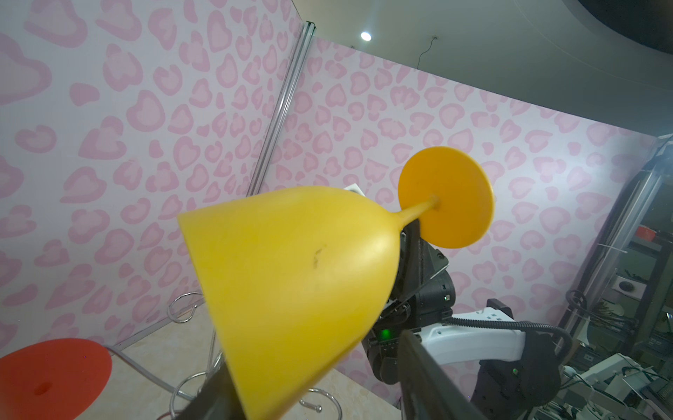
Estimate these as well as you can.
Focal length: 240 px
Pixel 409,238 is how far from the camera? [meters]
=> About 0.205 m.
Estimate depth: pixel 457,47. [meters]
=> About 2.146 m.
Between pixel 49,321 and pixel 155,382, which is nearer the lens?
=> Pixel 49,321.
